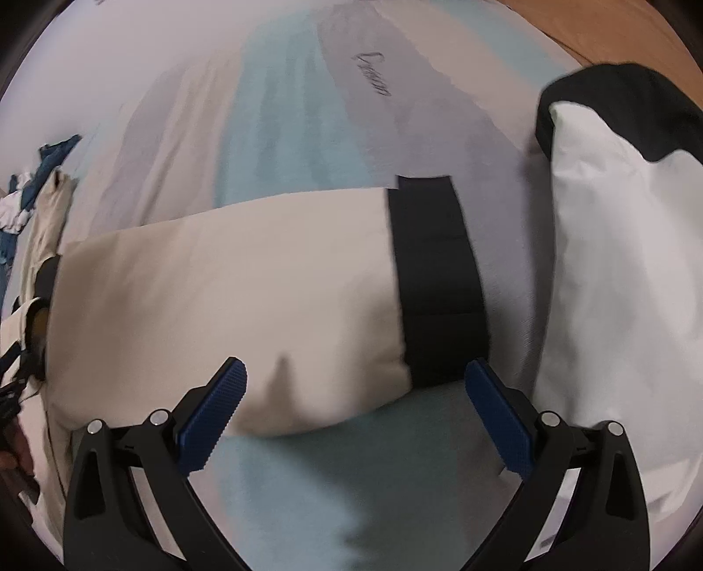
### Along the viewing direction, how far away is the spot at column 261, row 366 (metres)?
around 0.153 metres

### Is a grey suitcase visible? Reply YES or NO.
NO

